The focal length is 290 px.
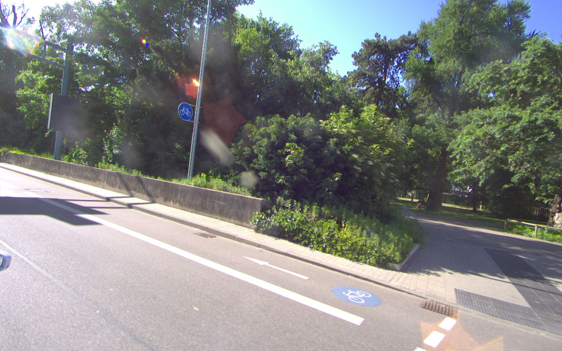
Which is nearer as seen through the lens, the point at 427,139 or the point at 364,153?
the point at 364,153

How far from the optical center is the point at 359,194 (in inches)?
356

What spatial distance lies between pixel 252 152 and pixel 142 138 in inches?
315

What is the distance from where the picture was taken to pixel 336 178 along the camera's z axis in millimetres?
7774

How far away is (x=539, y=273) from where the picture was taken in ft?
24.4

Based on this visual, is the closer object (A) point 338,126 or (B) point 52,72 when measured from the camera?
(A) point 338,126

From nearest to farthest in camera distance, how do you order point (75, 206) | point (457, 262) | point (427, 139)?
point (457, 262)
point (75, 206)
point (427, 139)

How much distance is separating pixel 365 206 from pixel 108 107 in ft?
57.3

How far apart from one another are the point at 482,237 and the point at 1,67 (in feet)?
124

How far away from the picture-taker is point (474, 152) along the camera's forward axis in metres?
16.6

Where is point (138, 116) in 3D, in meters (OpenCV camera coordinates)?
(-6.96, -3.11, 13.95)

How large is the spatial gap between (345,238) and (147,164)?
427 inches

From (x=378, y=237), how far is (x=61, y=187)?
12973 mm

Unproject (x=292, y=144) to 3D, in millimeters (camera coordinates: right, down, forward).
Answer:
(285, -1073, 8256)

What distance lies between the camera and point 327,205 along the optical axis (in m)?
7.97

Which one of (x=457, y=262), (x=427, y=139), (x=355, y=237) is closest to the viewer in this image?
(x=355, y=237)

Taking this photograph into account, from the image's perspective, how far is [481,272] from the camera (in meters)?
6.82

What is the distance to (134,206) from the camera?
9480 millimetres

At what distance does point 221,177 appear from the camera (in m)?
11.4

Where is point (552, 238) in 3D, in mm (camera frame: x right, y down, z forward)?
(14883, 2920, 15913)

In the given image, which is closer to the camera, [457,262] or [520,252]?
[457,262]

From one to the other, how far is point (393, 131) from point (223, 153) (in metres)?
6.85

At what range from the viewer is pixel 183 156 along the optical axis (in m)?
11.5
